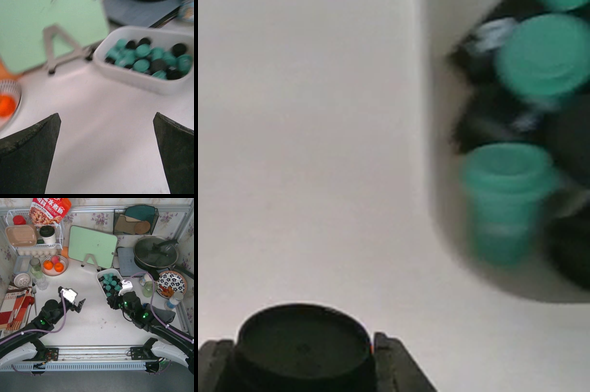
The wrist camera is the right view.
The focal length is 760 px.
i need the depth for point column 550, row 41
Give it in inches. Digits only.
12.3
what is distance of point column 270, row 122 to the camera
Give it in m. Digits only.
0.373
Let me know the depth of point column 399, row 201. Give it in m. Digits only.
0.342
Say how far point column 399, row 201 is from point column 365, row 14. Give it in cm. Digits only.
10.4
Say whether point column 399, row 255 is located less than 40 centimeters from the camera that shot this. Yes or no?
yes
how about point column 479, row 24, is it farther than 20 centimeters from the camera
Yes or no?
yes
